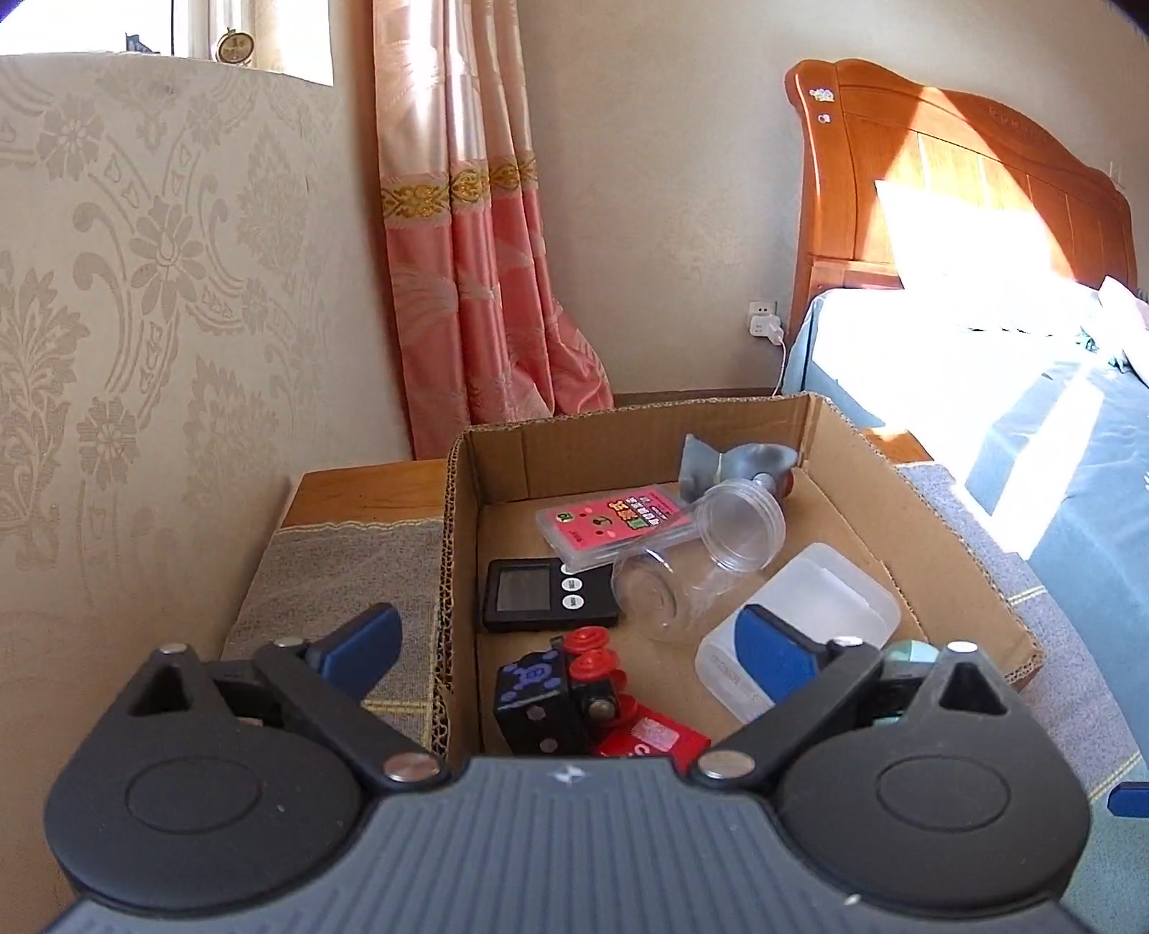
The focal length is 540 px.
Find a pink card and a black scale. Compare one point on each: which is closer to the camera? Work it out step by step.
Pink card: pixel (611, 525), depth ≈ 31.2 cm
Black scale: pixel (546, 593), depth ≈ 27.6 cm
Comparison: 27.6 < 31.2
Closer: black scale
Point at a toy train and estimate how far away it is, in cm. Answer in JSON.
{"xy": [568, 690], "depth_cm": 19.2}
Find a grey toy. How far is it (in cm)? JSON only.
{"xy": [740, 464], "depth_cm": 30.6}
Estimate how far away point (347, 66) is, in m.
0.495
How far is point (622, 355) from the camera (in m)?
1.439
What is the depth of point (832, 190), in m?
1.032
